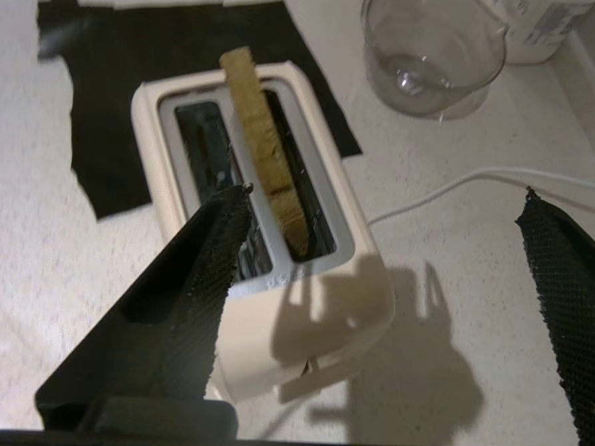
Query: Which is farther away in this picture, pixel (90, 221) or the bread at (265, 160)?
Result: pixel (90, 221)
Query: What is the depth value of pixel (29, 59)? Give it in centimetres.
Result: about 51.0 cm
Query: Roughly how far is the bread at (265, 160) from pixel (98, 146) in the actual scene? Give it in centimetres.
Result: about 30.7 cm
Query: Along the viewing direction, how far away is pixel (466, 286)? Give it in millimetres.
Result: about 456 mm
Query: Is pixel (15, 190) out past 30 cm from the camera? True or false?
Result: true
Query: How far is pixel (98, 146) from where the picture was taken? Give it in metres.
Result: about 0.474 m
